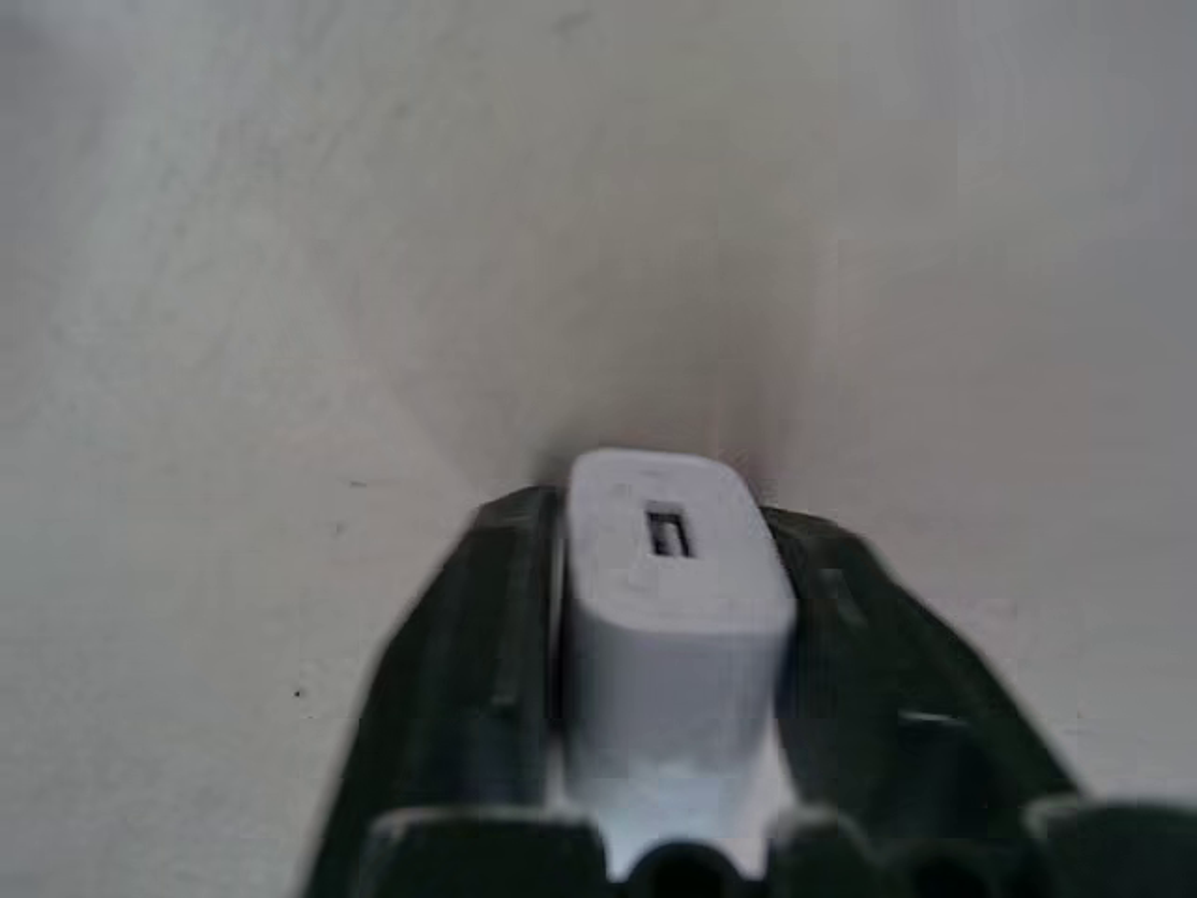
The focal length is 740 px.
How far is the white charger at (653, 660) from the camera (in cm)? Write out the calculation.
Physical size ≈ 2.3 cm
Opposite edges: (563, 658), (780, 664)
Size in the image = √((780 - 563)² + (664 - 658)²) = 217 px
Distance = focal length × physical size / size in the image = 740 × 2.3 / 217 = 7.8 cm
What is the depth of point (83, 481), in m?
0.103
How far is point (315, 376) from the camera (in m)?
0.094
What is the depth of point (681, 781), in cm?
8.1
